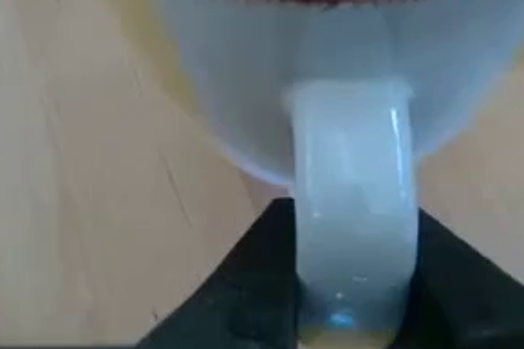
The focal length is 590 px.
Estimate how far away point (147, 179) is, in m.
0.168
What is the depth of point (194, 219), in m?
0.163
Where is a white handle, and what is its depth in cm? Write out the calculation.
Location: (356, 199)
Endpoints: (348, 80), (362, 340)
Size in pixels = sqrt((362 - 348)^2 + (340 - 80)^2) = 260 px
True size: about 3.6 cm
Distance from the camera = focal length * true size / size in pixels = 590 * 3.6 / 260 = 8.2 cm
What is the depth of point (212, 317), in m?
0.065
